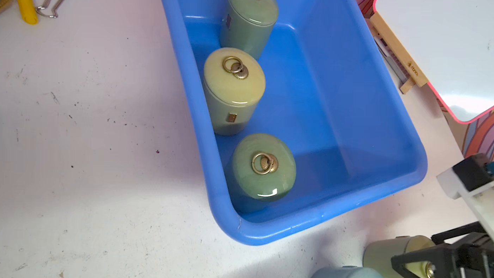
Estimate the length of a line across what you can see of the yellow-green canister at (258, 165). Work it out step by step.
Real size ≈ 7.7 cm
Opposite edges: (251, 134), (268, 203)
Size in the image = sqrt((268 - 251)^2 + (203 - 134)^2) = 71 px
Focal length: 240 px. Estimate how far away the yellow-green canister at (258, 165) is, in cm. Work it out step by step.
Distance from the camera = focal length * real size / size in the image = 240 * 7.7 / 71 = 26.0 cm
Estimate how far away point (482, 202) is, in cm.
25.8
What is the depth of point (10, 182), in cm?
25.2
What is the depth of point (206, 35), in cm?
40.8
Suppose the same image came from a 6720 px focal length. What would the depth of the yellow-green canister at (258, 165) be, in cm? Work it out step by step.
Distance from the camera = focal length * real size / size in the image = 6720 * 7.7 / 71 = 728.8 cm
